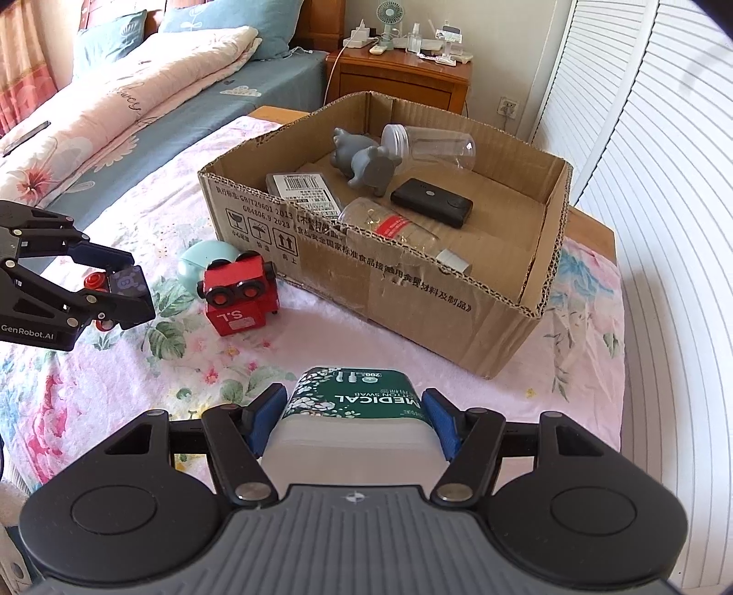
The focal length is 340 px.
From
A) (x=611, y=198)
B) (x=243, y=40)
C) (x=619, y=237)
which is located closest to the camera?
(x=619, y=237)

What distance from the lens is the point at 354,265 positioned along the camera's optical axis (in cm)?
20.2

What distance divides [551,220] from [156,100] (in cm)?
89.4

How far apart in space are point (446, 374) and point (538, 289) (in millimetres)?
83

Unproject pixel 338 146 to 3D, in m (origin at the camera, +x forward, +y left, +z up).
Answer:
(0.286, 0.015, 0.153)

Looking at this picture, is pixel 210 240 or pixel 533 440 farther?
pixel 210 240

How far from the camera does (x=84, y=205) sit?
45.2 cm

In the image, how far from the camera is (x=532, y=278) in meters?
0.231

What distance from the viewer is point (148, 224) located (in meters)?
0.297

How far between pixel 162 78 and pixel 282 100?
354mm

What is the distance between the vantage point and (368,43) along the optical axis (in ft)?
3.235

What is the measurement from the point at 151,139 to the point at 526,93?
1.378 meters

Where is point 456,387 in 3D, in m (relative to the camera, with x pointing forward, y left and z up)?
(0.216, -0.067, -0.049)

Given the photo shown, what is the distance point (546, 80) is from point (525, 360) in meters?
1.393

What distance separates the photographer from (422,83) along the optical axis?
0.890 metres

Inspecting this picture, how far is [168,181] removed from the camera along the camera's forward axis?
13.56 inches

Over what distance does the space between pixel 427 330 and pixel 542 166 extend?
9.67 inches

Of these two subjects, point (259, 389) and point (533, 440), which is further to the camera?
point (259, 389)

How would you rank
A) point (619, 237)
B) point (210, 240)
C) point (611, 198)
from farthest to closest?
point (611, 198) > point (619, 237) > point (210, 240)

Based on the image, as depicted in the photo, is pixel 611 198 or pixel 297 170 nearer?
pixel 297 170

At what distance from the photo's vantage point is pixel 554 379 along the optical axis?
0.219m

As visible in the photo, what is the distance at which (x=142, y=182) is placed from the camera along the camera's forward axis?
1.134 ft

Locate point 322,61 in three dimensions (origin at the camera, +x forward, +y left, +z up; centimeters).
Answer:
(92.8, 11.0, 85.7)
